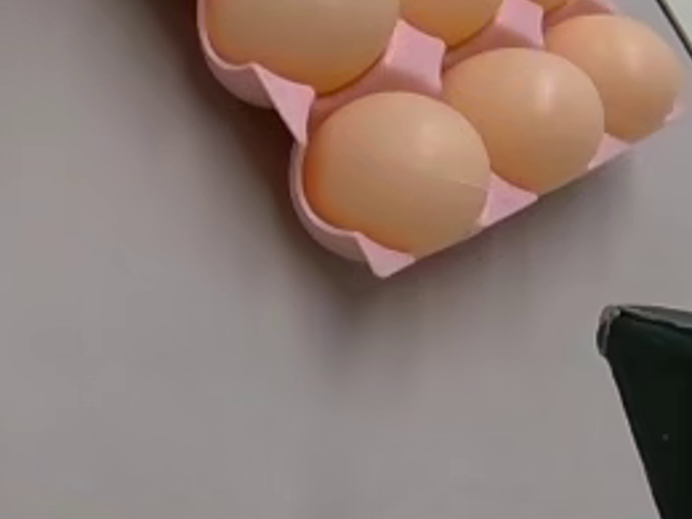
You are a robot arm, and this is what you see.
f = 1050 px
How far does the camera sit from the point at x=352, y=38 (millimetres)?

246 millimeters

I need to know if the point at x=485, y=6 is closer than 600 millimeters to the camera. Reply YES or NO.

YES

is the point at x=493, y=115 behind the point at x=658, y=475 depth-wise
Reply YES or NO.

YES

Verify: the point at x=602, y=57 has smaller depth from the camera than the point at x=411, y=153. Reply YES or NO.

NO

